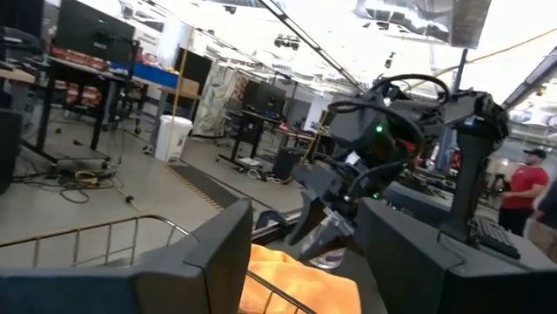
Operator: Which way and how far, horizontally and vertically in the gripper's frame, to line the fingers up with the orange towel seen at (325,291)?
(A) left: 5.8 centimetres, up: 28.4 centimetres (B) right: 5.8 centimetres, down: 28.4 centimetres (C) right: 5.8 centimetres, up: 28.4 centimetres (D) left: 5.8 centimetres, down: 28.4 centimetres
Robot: (B)
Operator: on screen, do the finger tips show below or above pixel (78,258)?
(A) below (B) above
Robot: (B)
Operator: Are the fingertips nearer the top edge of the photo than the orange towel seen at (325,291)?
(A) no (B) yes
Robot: (B)
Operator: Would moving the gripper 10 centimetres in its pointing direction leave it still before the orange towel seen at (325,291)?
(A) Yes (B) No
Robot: (A)
